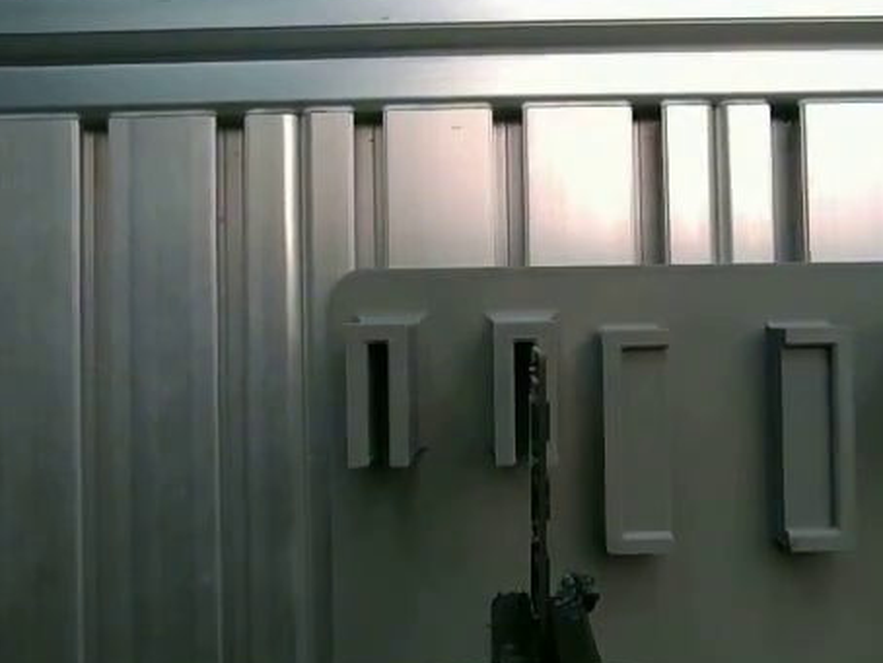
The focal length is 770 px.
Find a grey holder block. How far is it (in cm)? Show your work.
Location: (808, 350)
Edge pixels: (810, 321), (813, 551)
Span in the image = √((813 − 810)² + (551 − 321)²) = 230 px
Physical span ≈ 5.9 cm
Distance = focal length × physical span ÷ span in the image = 770 × 5.9 ÷ 230 = 19.8 cm
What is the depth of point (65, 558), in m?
0.215
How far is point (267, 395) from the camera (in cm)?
21.5
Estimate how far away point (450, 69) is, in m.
0.216
